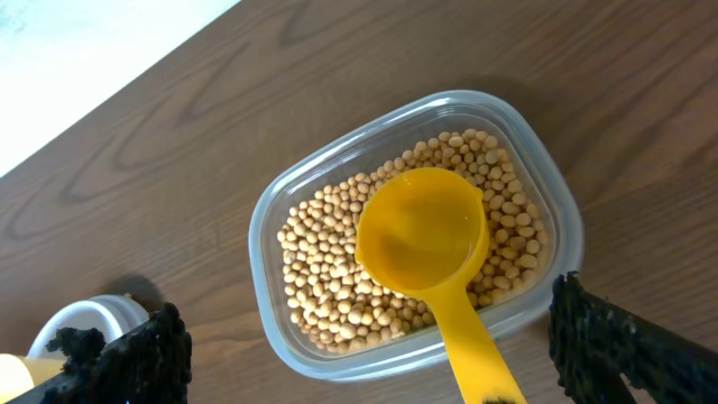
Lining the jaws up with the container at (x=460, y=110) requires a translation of 2.1 in to the right and 1.4 in up.
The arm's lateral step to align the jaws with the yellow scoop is 1.4 in to the right.
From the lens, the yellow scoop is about 7.8 in away.
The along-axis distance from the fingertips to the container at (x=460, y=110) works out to 4.7 in.
